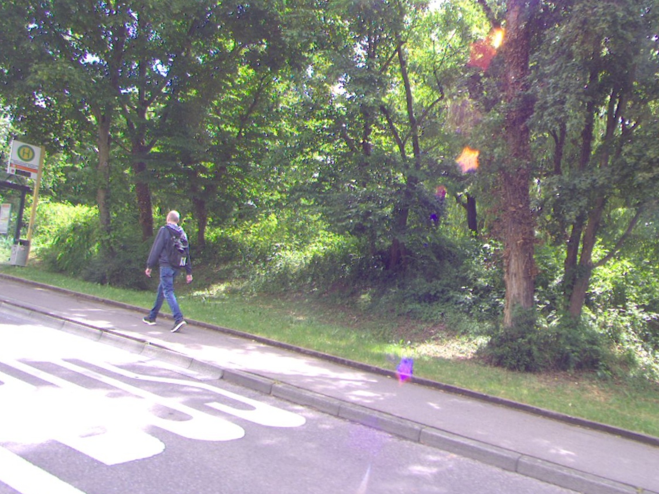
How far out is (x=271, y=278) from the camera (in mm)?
17802

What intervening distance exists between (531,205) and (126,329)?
7.12 m

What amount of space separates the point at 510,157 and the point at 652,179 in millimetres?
2606

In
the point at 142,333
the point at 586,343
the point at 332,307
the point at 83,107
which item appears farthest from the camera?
the point at 83,107

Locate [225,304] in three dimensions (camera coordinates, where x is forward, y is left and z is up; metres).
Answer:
(15.29, 2.63, -1.44)

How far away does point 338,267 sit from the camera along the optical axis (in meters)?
17.7

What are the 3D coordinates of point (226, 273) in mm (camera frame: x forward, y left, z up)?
(18865, 3186, -845)

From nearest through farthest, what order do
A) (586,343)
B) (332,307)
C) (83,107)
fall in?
(586,343), (332,307), (83,107)

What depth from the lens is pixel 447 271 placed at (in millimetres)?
14773

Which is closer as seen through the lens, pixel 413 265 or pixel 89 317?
pixel 89 317

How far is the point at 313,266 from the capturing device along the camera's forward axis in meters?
18.1

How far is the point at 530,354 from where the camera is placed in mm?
9173

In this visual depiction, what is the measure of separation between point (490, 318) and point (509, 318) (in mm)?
2423

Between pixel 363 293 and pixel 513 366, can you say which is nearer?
pixel 513 366

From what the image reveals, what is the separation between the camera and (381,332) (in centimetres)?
1237

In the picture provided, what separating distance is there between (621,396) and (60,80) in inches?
553

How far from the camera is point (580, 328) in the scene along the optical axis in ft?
33.4

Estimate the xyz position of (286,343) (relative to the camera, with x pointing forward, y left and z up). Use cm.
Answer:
(926, 66, -149)

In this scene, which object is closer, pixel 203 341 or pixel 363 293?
pixel 203 341

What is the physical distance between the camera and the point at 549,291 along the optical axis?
12.7m

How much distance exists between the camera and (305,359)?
8.55 meters

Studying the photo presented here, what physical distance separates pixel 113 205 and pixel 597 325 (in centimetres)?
1324

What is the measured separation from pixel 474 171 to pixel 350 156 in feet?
17.1
